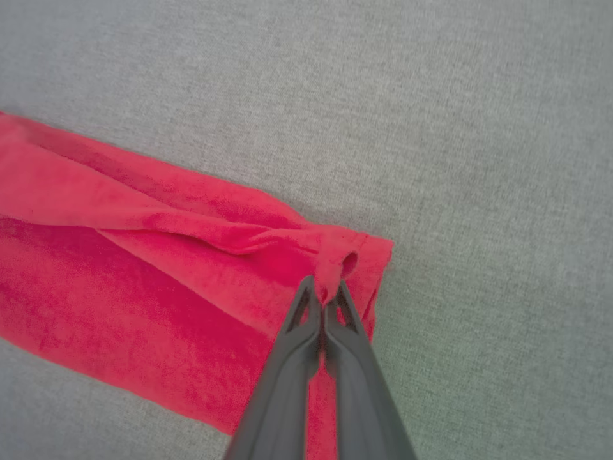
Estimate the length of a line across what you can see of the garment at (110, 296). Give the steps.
True span ≈ 11.9 cm
Endpoints: (82, 371), (163, 162)
Span in the image = √((163 − 82)² + (371 − 162)²) = 224 px
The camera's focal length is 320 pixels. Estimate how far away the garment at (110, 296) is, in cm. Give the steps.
Depth = focal length × true span / span in the image = 320 × 11.9 / 224 = 17.0 cm
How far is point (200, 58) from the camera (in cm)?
20.5
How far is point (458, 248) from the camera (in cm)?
15.3
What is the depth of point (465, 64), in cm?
17.8
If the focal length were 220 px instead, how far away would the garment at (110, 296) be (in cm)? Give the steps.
Depth = focal length × true span / span in the image = 220 × 11.9 / 224 = 11.7 cm
